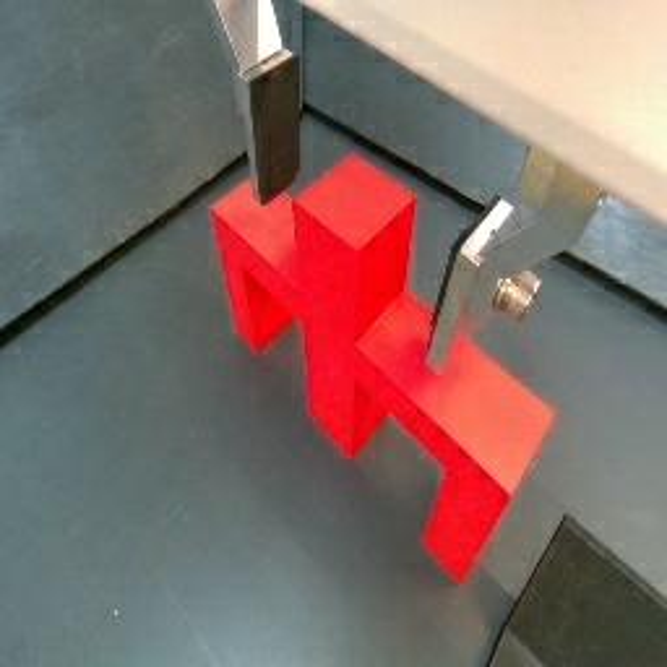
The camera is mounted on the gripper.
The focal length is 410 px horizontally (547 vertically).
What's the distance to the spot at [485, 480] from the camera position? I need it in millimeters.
About 126 millimeters
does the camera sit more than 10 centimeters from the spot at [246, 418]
Yes
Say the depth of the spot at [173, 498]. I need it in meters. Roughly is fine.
About 0.19 meters
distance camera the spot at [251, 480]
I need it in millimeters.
About 197 millimeters
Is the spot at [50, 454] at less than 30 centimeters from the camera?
Yes
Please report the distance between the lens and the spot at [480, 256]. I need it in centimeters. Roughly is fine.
About 11 centimeters
